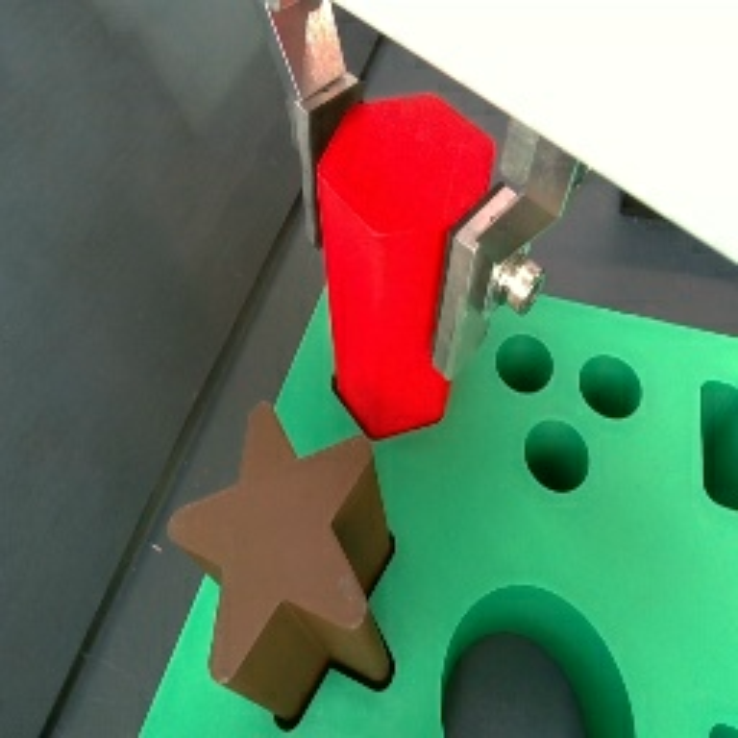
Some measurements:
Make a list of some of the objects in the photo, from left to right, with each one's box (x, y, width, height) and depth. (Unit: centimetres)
green board with holes: [144, 300, 594, 438]; 15.5 cm
brown star block: [167, 404, 225, 317]; 10.9 cm

